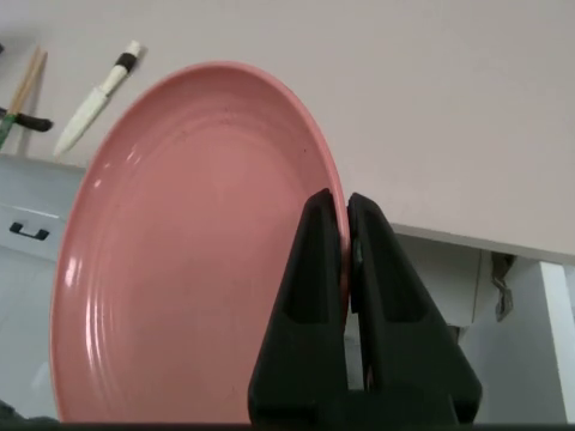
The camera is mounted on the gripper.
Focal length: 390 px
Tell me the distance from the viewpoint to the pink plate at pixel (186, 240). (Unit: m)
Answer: 0.179 metres
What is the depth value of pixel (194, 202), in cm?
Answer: 17.9 centimetres
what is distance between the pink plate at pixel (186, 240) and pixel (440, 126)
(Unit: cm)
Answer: 29.9 centimetres
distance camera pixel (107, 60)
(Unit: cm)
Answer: 58.1 centimetres
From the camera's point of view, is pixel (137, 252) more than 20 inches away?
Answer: No
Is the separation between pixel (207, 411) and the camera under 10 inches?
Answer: Yes
